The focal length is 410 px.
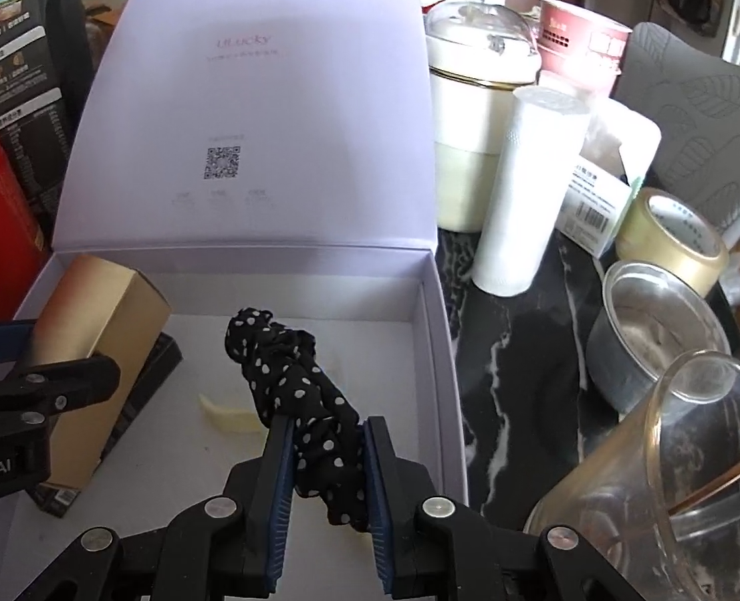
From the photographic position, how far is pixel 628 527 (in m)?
0.082

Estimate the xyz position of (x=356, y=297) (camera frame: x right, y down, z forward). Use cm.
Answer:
(-0.7, -0.2, 22.4)

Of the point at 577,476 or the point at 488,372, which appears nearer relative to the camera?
the point at 577,476

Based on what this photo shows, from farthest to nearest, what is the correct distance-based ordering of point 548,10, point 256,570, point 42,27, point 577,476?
point 548,10 > point 42,27 > point 577,476 > point 256,570

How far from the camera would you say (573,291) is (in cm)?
27.5

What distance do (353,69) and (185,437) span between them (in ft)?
0.722

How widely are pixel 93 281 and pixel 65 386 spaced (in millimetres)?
56

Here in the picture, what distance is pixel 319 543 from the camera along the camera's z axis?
155 mm

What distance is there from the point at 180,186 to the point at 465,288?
7.35 inches

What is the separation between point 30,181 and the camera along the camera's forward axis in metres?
0.208

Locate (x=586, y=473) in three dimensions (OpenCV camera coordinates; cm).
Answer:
(7.8, 5.9, 12.2)

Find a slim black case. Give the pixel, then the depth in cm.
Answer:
[150, 378], 19.1 cm

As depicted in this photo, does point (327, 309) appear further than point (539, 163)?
Yes

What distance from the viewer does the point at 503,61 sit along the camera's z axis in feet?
0.661

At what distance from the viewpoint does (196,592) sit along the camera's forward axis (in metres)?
0.048

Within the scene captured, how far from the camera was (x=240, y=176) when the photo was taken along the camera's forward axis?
0.200 metres

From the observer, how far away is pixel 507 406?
212mm

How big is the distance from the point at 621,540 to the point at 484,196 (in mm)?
228
